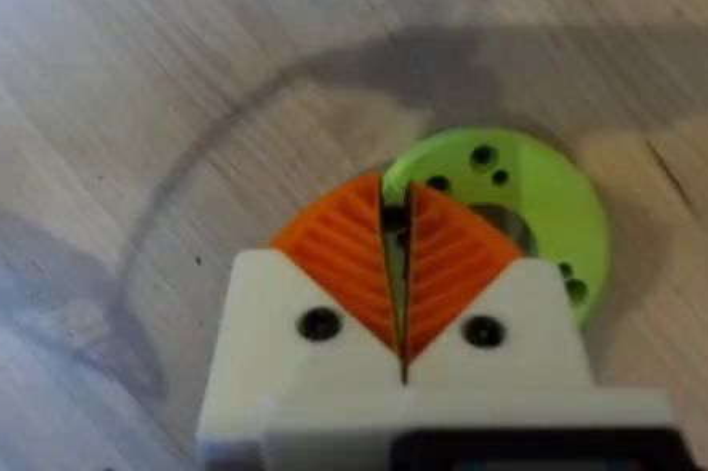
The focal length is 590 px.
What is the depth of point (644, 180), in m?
0.22
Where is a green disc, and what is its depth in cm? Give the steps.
Position in the image: (553, 215)
Endpoints: (417, 143), (608, 260)
Apparent size = sqrt((608 - 417)^2 + (260 - 143)^2) = 224 px
Physical size: about 8.2 cm
Depth = focal length * physical size / apparent size = 590 * 8.2 / 224 = 21.6 cm
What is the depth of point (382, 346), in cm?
13.6
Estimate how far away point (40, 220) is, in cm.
23.3
